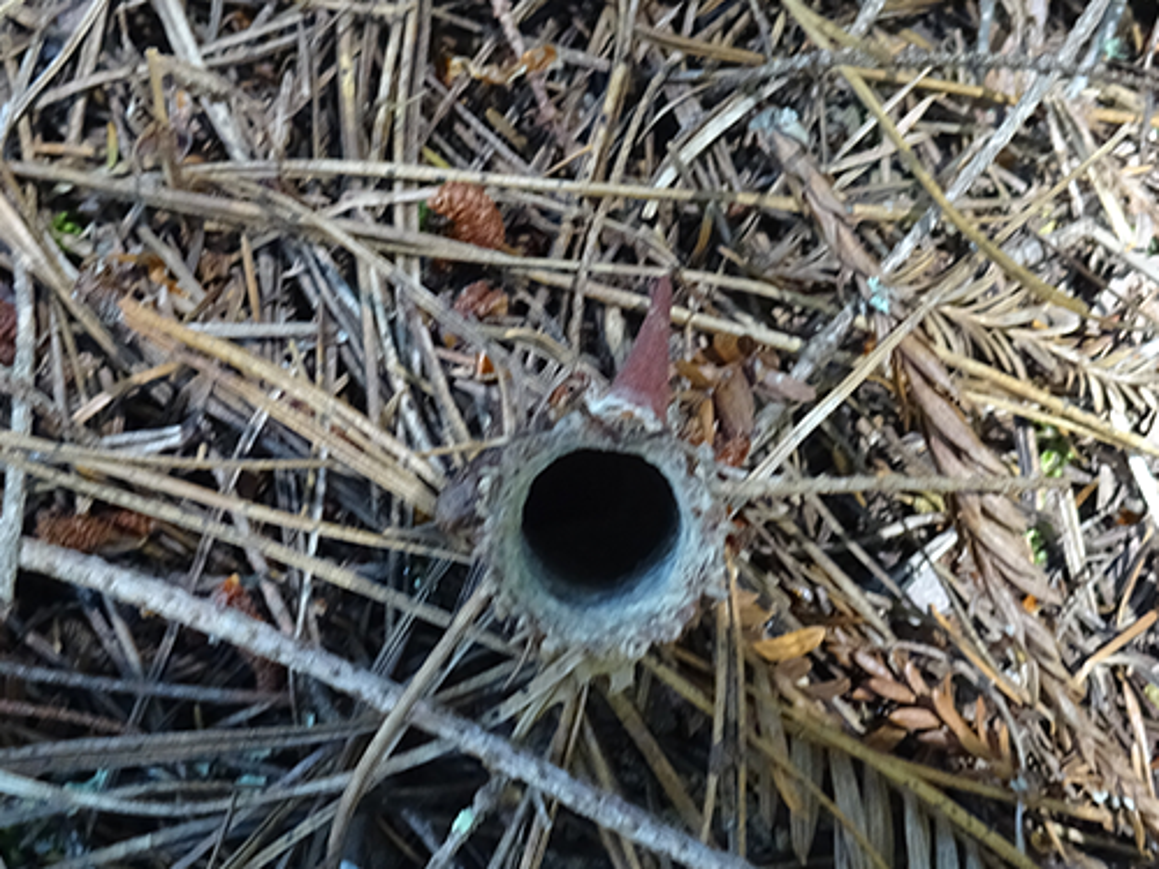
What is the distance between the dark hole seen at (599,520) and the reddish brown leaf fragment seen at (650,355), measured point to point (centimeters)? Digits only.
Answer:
2.3
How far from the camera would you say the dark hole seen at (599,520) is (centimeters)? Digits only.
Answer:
9.6
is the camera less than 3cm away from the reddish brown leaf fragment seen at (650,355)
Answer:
No.
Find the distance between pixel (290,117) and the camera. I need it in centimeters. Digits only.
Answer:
10.2
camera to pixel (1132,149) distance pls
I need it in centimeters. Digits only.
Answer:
11.6
